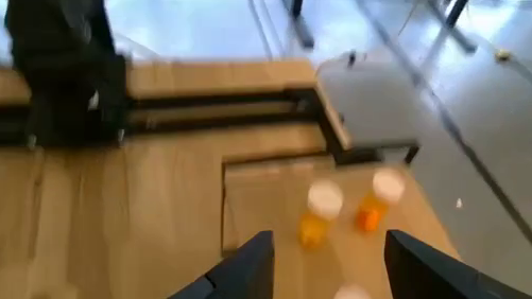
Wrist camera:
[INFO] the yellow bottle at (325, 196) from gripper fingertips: 15cm
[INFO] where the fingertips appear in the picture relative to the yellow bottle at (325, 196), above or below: below
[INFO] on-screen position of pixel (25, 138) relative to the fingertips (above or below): above
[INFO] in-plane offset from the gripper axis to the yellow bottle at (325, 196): right by 1cm, down by 4cm
